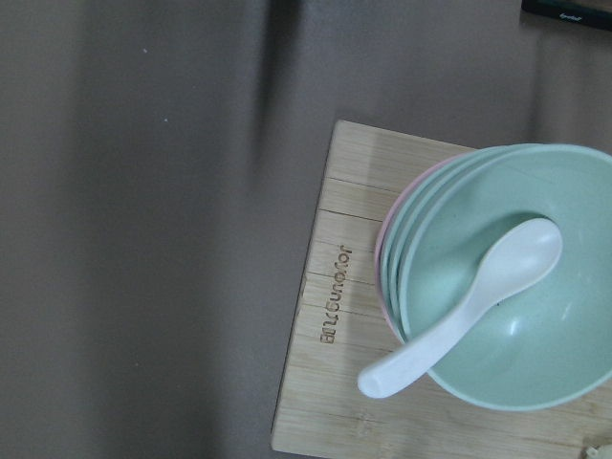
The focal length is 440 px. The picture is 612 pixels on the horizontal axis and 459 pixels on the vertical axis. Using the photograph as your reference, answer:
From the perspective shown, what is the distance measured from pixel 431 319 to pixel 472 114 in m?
0.169

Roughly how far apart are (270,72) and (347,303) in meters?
0.173

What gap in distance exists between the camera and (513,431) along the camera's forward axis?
0.327 m

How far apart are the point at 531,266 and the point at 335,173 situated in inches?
5.29

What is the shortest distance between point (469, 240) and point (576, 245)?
59 mm

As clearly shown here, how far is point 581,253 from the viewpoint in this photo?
246 mm

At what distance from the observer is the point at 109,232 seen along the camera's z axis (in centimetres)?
31.2

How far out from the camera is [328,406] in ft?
1.035

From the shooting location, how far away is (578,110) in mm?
330

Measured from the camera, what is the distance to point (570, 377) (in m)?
0.231

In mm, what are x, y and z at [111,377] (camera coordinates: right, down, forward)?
(-141, 108, 319)

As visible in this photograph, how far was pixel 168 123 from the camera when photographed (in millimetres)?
311

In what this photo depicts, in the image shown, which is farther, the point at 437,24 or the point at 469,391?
the point at 437,24

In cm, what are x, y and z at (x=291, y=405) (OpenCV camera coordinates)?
(-1.1, 12.6, 31.4)

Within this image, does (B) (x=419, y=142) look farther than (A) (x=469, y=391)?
Yes

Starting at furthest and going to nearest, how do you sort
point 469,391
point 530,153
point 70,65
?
point 70,65 → point 469,391 → point 530,153

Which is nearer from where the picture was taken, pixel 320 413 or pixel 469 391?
pixel 469 391

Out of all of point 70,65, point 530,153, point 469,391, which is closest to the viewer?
point 530,153

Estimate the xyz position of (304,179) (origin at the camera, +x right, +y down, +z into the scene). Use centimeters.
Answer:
(-0.2, -3.5, 31.9)

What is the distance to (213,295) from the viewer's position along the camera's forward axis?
0.320 meters

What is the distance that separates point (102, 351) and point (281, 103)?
21.9 centimetres

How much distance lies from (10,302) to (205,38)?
231mm

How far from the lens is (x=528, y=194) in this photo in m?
0.240
